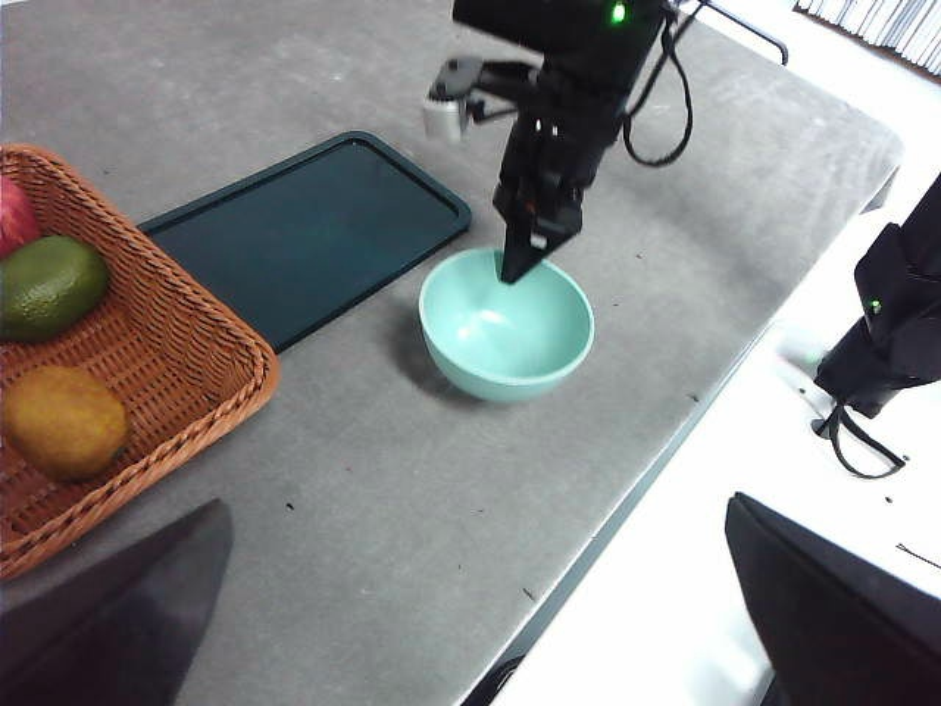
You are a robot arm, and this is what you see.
- After a 0.1 m push forward along its pointing axis, is the end effector still shy of the brownish-orange fruit at pixel (62, 421)? (Y/N)
- Y
- Quick sanity check: is the bowl at pixel (507, 327) closer than 0.7 m to the end effector tips? (Y/N)
- Y
- Determine the left-right offset of the brownish-orange fruit at pixel (62, 421) from the fingertips.
- Left: 0.231 m
- How far should I advance the hand so its fingertips are level with the wicker basket at pixel (206, 369)?
- Approximately 0.300 m
